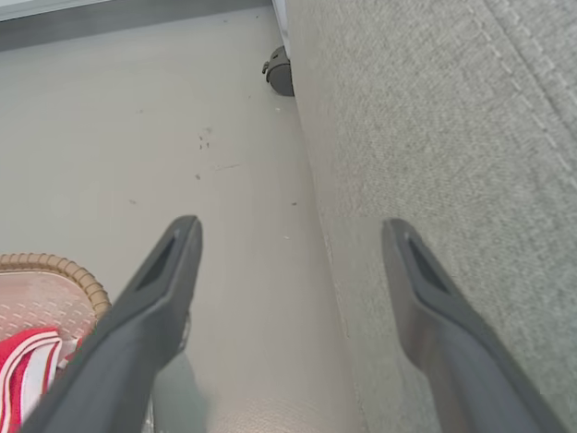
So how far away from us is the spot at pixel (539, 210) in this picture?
10.8 centimetres
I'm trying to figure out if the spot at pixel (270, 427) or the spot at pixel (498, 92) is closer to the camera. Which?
the spot at pixel (498, 92)
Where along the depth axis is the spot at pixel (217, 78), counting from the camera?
59.9 centimetres
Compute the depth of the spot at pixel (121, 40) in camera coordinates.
66.2 centimetres
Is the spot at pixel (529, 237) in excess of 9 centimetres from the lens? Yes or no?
yes
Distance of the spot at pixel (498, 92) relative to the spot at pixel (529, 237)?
4.1 centimetres
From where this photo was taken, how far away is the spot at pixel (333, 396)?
39.0 centimetres
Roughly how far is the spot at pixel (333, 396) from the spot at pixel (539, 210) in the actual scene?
32.1 centimetres
